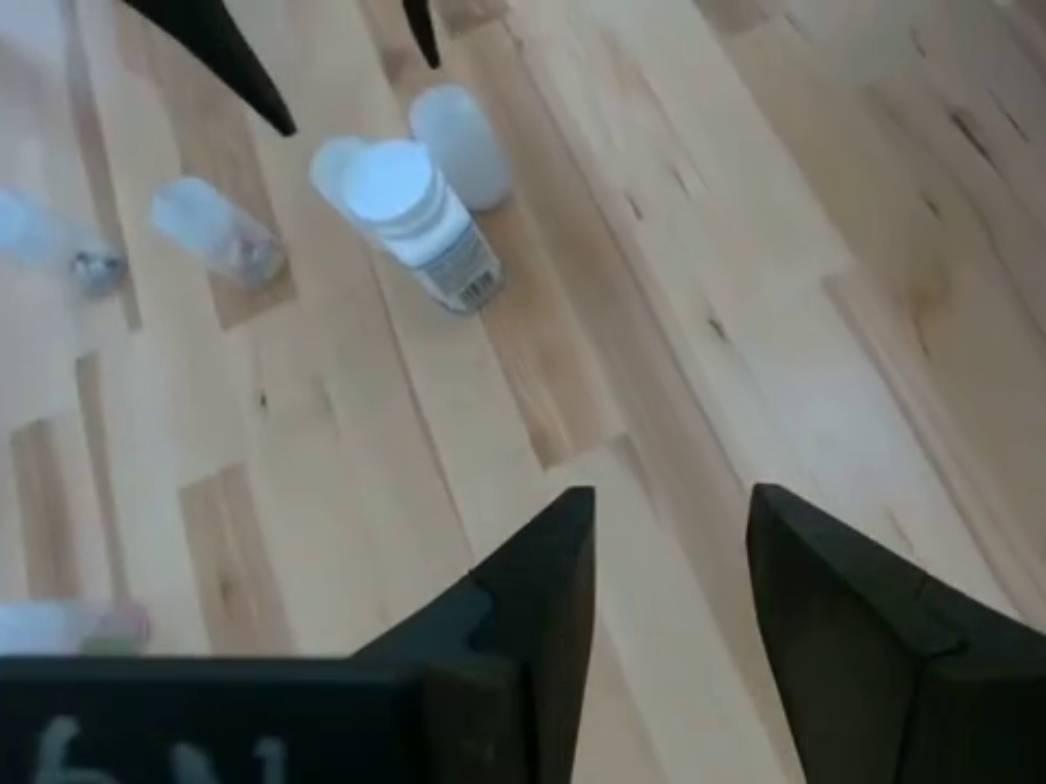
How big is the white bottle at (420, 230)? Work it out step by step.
Physical size: about 8.9 cm
Edge pixels: (368, 151), (474, 311)
Apparent size = sqrt((474 - 368)^2 + (311 - 151)^2) = 192 px
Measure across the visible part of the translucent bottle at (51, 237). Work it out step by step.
Physical size: about 3.0 cm
Edge pixels: (37, 269), (60, 218)
Apparent size = sqrt((60 - 37)^2 + (269 - 218)^2) = 56 px
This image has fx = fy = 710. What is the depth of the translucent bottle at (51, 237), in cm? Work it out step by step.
Depth = focal length * physical size / apparent size = 710 * 3.0 / 56 = 38.0 cm
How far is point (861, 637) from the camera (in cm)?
6.9
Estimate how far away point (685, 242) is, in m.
0.349
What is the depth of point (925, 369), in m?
0.312
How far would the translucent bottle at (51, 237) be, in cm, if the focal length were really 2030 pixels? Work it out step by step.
Depth = focal length * physical size / apparent size = 2030 * 3.0 / 56 = 108.8 cm
